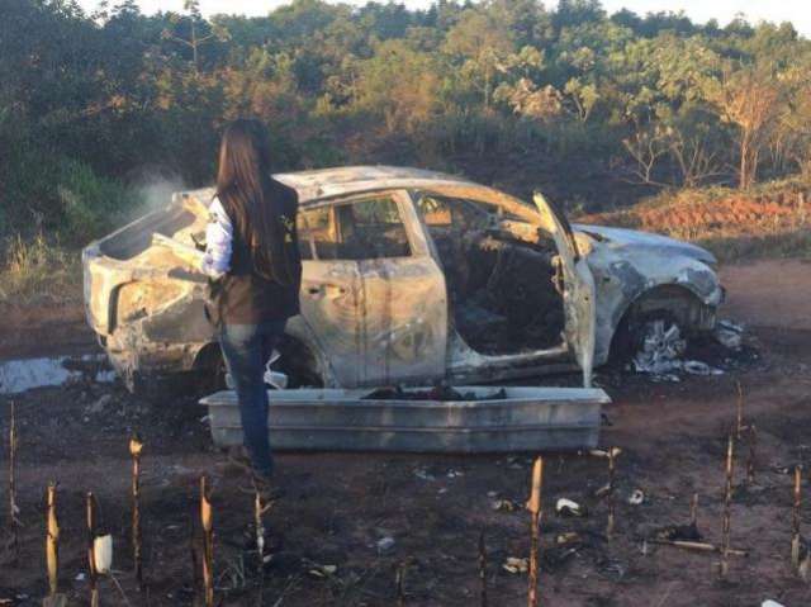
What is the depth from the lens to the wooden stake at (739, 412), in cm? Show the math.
Edges: (739, 380), (739, 438)
Physical size parallel to the image plane ≈ 38.1 cm
Apparent size = 438 - 380 = 58 px
Focal length ≈ 1020 px
Distance = focal length * physical size / apparent size = 1020 * 38.1 / 58 = 670.0 cm
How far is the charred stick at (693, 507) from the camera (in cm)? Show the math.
Edges: (695, 492), (692, 526)
Physical size parallel to the image plane ≈ 16.5 cm
Apparent size = sqrt((695 - 692)^2 + (526 - 492)^2) = 34 px
Distance = focal length * physical size / apparent size = 1020 * 16.5 / 34 = 495.0 cm
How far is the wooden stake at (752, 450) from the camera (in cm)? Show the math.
Edges: (753, 423), (749, 485)
Physical size parallel to the image plane ≈ 34.4 cm
Apparent size = sqrt((753 - 749)^2 + (485 - 423)^2) = 62 px
Distance = focal length * physical size / apparent size = 1020 * 34.4 / 62 = 565.9 cm
